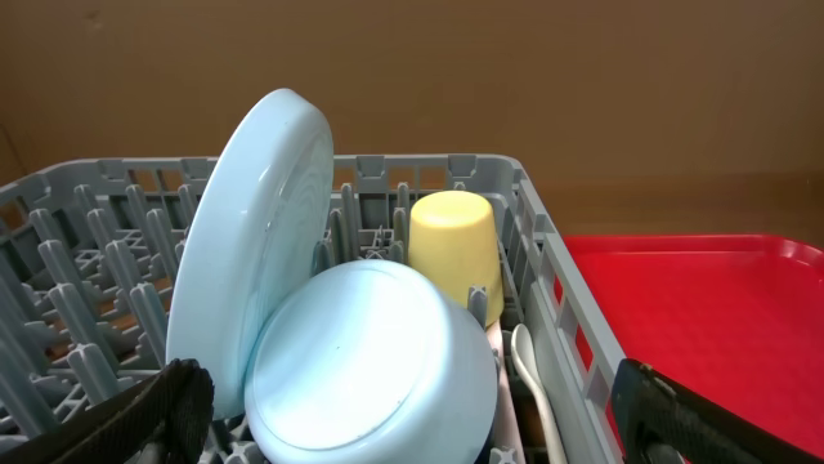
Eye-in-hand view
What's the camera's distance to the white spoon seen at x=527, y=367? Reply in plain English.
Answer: Roughly 27 centimeters.
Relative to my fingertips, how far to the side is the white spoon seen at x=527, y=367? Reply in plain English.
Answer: 8 centimeters to the right or so.
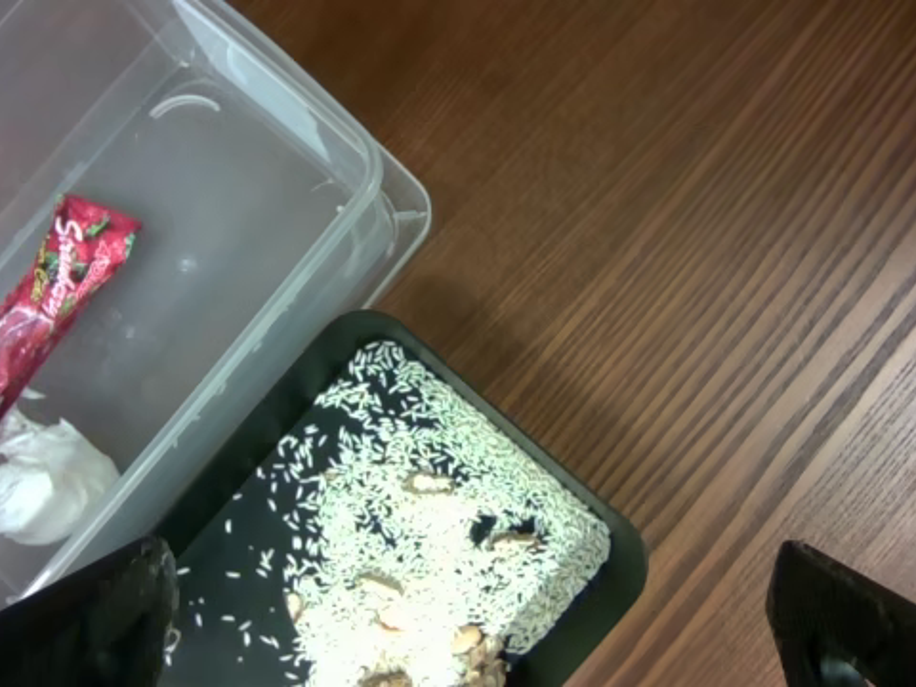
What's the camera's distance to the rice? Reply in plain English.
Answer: Roughly 32 centimeters.
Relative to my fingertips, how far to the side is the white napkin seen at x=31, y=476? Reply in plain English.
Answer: 21 centimeters to the left or so.
